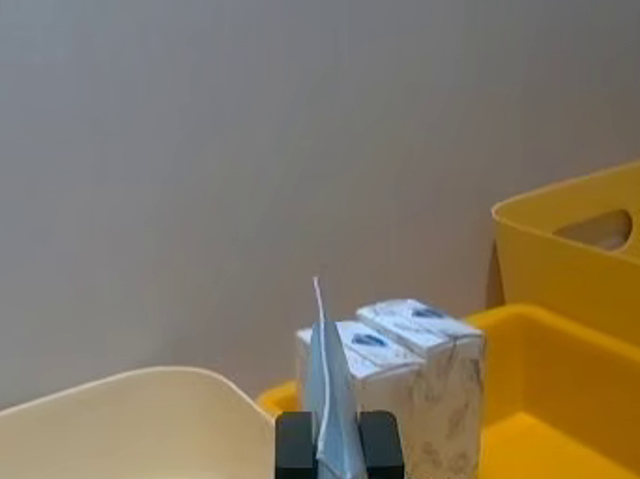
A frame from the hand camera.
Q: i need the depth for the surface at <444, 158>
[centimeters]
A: ~45.6 cm
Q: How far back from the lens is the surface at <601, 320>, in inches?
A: ~15.3 in
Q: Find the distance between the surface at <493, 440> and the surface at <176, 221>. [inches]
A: ~8.6 in
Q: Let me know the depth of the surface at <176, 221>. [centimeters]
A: ~38.8 cm
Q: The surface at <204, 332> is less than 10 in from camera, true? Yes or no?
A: no
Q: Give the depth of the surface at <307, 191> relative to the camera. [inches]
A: ~16.5 in
